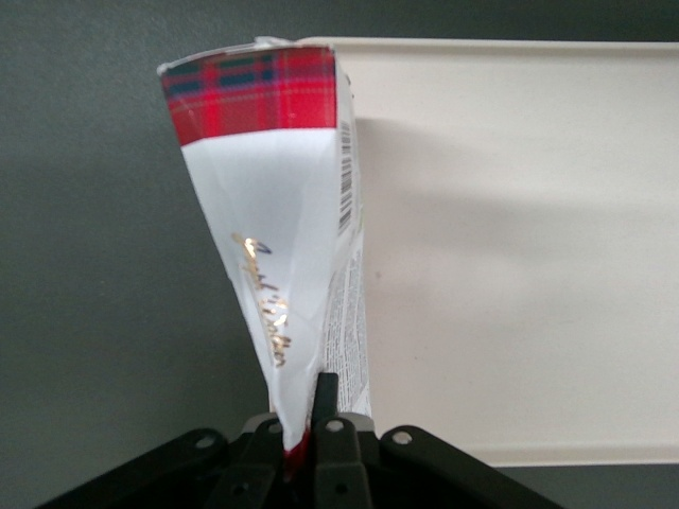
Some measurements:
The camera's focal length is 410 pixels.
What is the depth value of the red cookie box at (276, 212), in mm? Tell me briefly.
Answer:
I'd estimate 104 millimeters.
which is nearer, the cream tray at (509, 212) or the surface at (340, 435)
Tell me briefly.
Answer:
The surface at (340, 435), it seems.
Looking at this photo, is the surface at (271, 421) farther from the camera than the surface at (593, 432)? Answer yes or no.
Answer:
no
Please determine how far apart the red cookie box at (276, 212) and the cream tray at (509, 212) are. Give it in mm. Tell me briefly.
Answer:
Estimated: 186 millimeters.
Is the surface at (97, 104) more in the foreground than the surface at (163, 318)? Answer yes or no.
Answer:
yes
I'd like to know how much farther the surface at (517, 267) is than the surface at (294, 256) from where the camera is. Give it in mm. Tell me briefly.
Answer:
150 millimeters behind.
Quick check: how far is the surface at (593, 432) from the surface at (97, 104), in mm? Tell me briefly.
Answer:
Looks like 385 millimeters.
